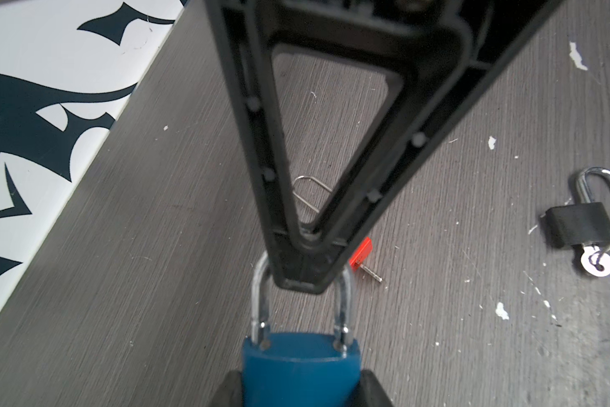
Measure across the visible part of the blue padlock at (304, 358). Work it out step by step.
Actual size ≈ 3.8 cm
Edge pixels: (242, 354), (360, 363)
Apparent size = √((360 - 242)² + (363 - 354)²) = 118 px
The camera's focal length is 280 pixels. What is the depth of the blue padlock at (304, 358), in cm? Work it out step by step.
Depth = focal length · actual size / apparent size = 280 · 3.8 / 118 = 9.0 cm
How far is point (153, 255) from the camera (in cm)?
31.2
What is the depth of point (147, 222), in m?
0.33
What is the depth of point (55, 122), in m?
0.40
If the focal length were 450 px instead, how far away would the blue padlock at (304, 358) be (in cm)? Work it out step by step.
Depth = focal length · actual size / apparent size = 450 · 3.8 / 118 = 14.5 cm
